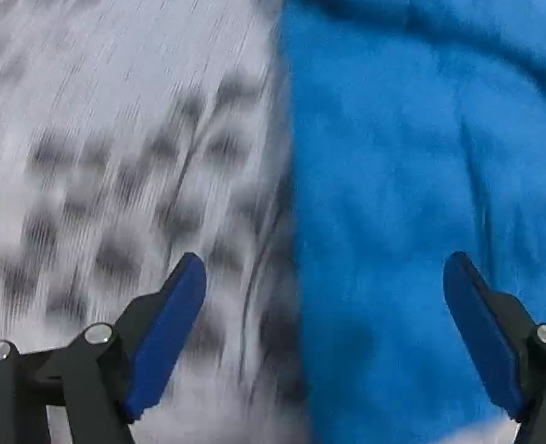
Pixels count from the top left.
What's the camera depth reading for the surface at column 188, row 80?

around 19.3 centimeters

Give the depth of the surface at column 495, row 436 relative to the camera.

around 14.7 centimeters

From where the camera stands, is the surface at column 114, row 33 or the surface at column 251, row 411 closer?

the surface at column 251, row 411

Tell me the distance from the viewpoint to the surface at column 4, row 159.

around 15.4 centimeters

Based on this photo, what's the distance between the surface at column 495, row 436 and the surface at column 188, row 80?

around 24.8 centimeters

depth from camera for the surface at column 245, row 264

around 16.5 centimeters

